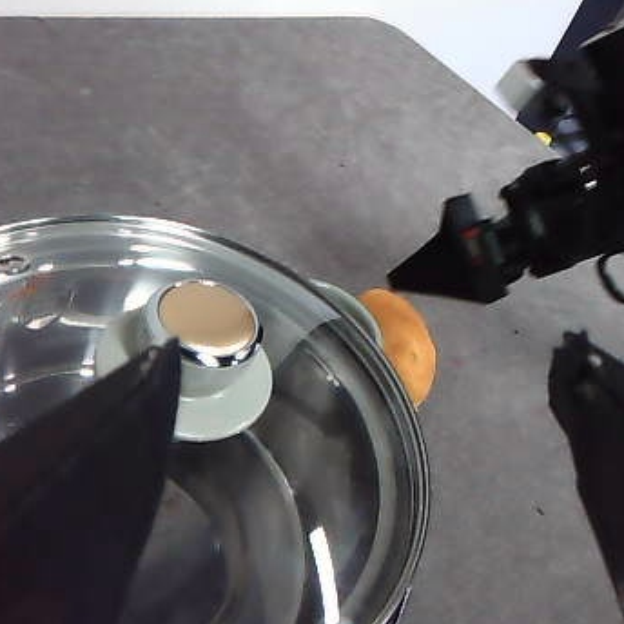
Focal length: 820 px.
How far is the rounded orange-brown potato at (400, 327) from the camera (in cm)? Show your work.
Actual size ≈ 7.4 cm
Edge pixels: (382, 289), (430, 389)
Apparent size = √((430 − 382)² + (389 − 289)²) = 111 px
Distance = focal length × actual size / apparent size = 820 × 7.4 / 111 = 54.7 cm
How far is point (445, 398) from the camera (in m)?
0.62
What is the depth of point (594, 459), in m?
0.11
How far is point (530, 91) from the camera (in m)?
0.44
